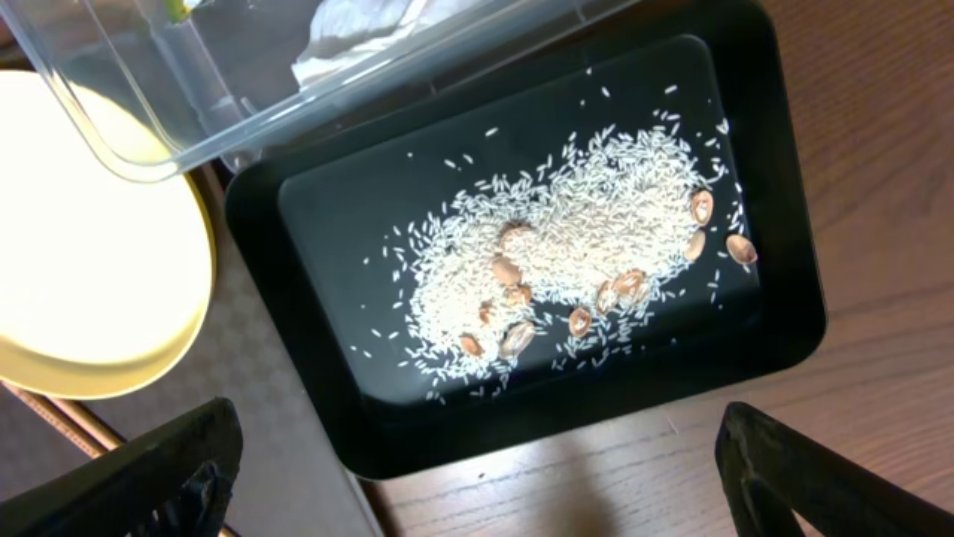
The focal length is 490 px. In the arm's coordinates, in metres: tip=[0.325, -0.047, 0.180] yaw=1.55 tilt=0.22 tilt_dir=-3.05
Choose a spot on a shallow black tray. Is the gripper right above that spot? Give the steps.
Shallow black tray: pixel (316, 203)
Where the gripper would land: (482, 258)
Offset right in the image ≈ -0.095 m
Offset up in the image ≈ 0.030 m
Image right, in the arm's axes = (cos(yaw), sin(yaw)) = (cos(1.55), sin(1.55)) = (0.021, 1.000)
Image up, in the arm's axes = (-sin(yaw), cos(yaw)) = (-1.000, 0.021)
Move = offset right × image right + offset up × image up = -0.095 × (0.021, 1.000) + 0.030 × (-1.000, 0.021) = (-0.032, -0.094) m
Goal = tip + move = (0.325, -0.047) + (-0.032, -0.094) = (0.293, -0.141) m
Length of the move = √((-0.032)² + (-0.094)²) = 0.099 m
Lined up (within 0.02 m)? 0.099 ≥ 0.02, so no
